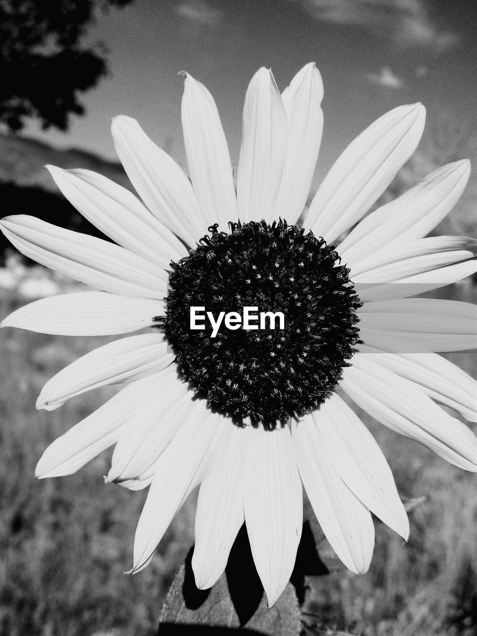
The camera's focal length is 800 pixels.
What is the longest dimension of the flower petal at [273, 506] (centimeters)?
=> 3.2cm
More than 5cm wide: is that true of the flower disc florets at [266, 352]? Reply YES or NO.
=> NO
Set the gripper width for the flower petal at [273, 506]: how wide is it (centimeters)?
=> 1.1cm
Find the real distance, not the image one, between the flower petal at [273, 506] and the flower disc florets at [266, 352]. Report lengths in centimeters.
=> 2.9cm
